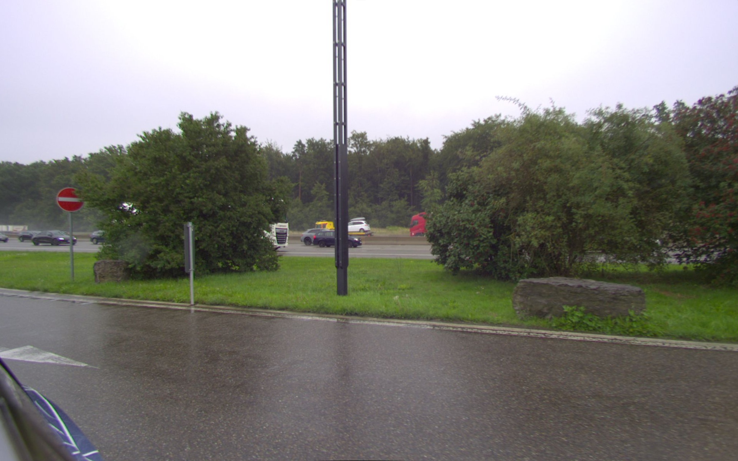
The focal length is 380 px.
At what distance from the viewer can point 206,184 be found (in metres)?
11.8

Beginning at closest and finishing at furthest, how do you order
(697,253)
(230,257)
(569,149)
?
1. (569,149)
2. (697,253)
3. (230,257)

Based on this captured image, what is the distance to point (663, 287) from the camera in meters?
8.40

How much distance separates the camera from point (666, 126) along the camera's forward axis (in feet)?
24.8

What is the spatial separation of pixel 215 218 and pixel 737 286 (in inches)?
513

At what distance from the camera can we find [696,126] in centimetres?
880

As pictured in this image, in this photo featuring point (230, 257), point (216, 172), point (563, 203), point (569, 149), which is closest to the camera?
point (569, 149)

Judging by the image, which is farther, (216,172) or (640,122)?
(216,172)

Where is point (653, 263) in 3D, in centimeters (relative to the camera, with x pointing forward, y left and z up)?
(865, -654, -76)

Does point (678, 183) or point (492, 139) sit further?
point (492, 139)

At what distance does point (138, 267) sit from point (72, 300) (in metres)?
2.23

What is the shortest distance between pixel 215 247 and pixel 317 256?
11301 millimetres

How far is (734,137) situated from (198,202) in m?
13.1

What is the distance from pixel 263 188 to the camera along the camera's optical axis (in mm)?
14485

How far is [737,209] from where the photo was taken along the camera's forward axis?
23.8 ft

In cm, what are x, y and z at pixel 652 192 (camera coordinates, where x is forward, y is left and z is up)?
(825, -623, 76)

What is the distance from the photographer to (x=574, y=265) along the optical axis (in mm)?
8226

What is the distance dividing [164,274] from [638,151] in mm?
13675

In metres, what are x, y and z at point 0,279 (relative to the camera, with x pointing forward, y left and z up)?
(13.29, 12.57, -1.68)

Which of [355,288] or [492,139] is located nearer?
[355,288]

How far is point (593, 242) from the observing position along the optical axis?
7.93m

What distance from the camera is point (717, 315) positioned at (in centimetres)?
536

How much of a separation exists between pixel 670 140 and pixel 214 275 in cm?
1254
